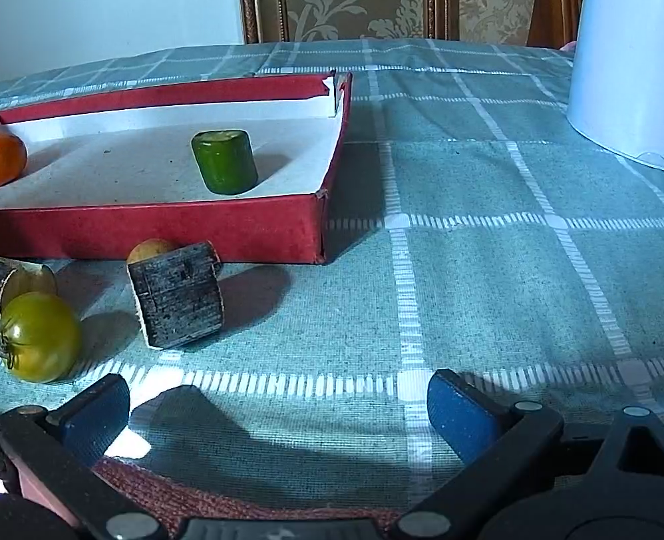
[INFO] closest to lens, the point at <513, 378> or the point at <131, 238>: the point at <513, 378>
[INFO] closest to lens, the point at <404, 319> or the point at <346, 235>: the point at <404, 319>
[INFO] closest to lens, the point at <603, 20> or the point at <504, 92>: the point at <603, 20>
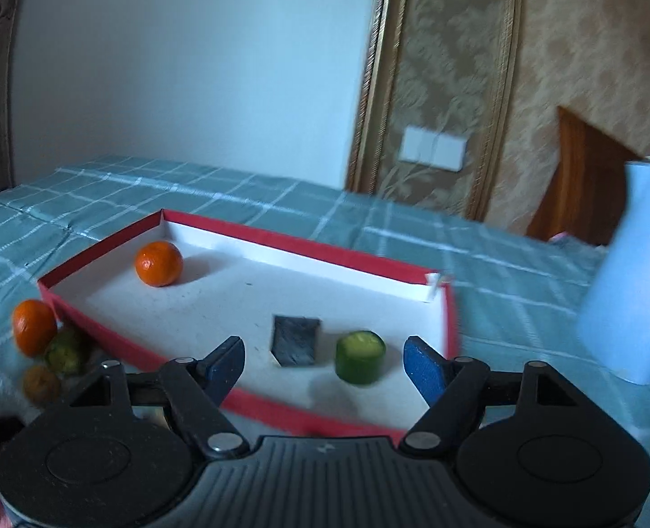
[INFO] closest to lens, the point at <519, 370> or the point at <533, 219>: the point at <519, 370>
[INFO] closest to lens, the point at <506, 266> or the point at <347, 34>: the point at <506, 266>
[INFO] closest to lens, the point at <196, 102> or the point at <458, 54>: the point at <458, 54>
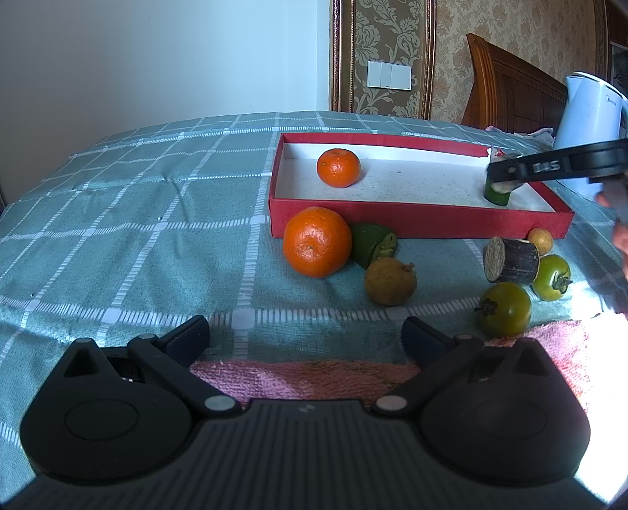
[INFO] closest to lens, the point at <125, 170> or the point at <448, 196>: the point at <448, 196>
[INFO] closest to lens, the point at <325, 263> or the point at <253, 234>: the point at <325, 263>
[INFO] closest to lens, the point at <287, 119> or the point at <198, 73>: the point at <287, 119>
